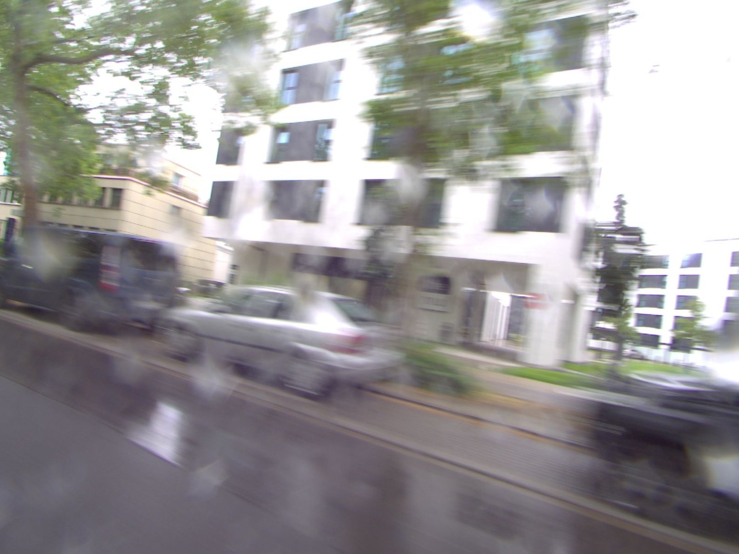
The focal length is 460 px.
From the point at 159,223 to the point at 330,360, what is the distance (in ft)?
106

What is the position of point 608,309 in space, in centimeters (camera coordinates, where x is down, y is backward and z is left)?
(91, -1331, -689)

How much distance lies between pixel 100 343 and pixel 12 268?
393 centimetres

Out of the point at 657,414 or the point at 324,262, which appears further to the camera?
the point at 324,262

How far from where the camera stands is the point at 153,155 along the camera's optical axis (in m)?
19.0

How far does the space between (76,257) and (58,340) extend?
1775mm

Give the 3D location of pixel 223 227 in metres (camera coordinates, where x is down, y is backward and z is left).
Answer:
(-2.71, -26.20, 8.43)

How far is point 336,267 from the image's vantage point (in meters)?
25.7

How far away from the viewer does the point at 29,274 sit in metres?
9.72

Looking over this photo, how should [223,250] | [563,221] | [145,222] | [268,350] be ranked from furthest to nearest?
1. [223,250]
2. [145,222]
3. [563,221]
4. [268,350]

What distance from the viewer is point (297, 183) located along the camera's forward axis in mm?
23827

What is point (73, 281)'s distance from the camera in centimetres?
894

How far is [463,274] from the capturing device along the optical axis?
21864 mm

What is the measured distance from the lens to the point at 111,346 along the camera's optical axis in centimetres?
795

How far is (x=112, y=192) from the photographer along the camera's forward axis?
32014mm

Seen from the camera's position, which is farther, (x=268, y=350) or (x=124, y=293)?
(x=124, y=293)

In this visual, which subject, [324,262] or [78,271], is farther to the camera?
[324,262]

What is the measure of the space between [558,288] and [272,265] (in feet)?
54.5

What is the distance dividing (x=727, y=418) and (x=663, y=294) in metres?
80.6

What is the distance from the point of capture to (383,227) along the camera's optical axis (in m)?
17.5

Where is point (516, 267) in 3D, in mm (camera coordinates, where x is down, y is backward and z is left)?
(-415, -20643, -6591)

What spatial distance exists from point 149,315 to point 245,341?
11.3 ft

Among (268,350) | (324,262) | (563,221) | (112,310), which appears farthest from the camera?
(324,262)
